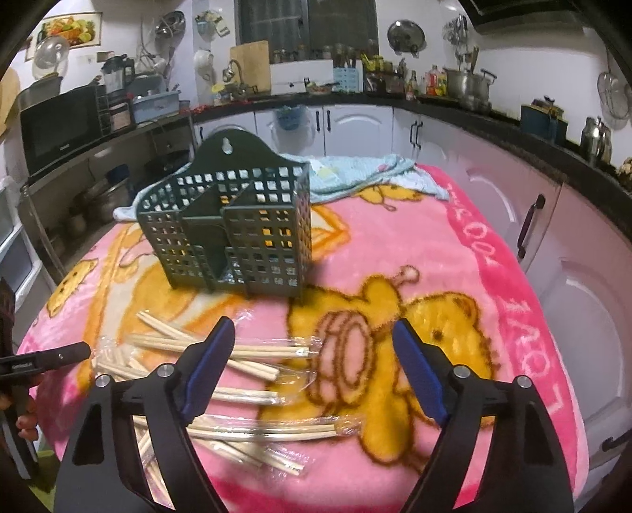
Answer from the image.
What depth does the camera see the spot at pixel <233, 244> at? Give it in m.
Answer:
0.206 meters
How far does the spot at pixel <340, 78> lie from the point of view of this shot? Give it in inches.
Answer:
57.1 inches
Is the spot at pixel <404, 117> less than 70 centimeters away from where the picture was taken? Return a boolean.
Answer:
false
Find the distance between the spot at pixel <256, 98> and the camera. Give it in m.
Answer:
1.528 meters
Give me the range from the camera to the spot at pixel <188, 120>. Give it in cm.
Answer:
120.9 centimeters
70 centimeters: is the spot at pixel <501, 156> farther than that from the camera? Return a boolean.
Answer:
false
